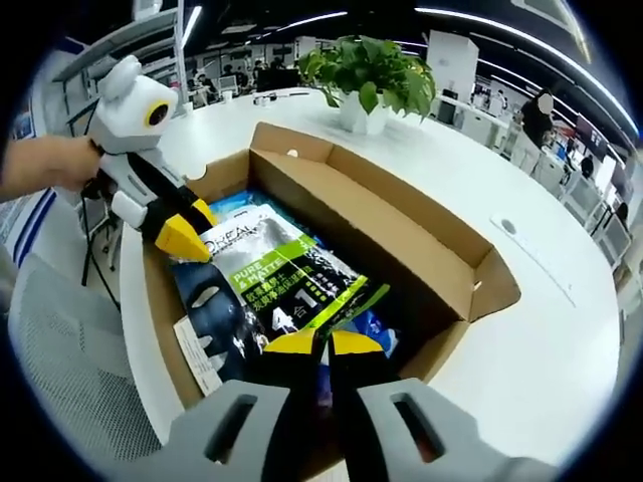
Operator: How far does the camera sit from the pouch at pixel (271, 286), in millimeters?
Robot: Roughly 143 mm from the viewpoint.
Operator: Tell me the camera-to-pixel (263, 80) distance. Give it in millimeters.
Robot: It's about 2156 mm away.
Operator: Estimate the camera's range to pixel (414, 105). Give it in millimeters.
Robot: The camera is 429 mm from pixel (414, 105).
